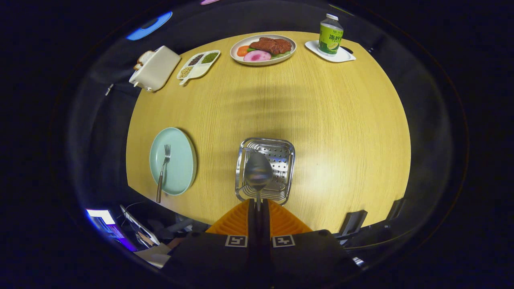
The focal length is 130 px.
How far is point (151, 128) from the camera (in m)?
0.366
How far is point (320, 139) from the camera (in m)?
0.246
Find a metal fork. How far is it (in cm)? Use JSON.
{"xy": [166, 145], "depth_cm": 32.6}
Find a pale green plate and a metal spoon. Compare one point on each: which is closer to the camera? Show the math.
Pale green plate: pixel (179, 174), depth ≈ 30.9 cm
Metal spoon: pixel (258, 167), depth ≈ 14.2 cm
Comparison: 14.2 < 30.9
Closer: metal spoon
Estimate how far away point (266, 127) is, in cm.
27.3
